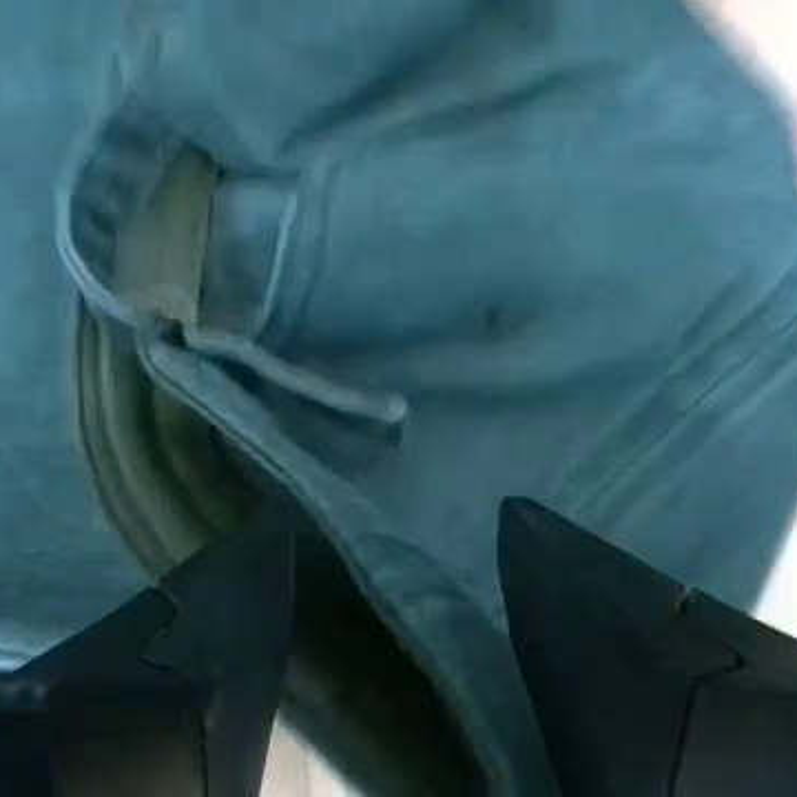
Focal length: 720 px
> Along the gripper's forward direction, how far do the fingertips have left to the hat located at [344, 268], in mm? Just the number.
55
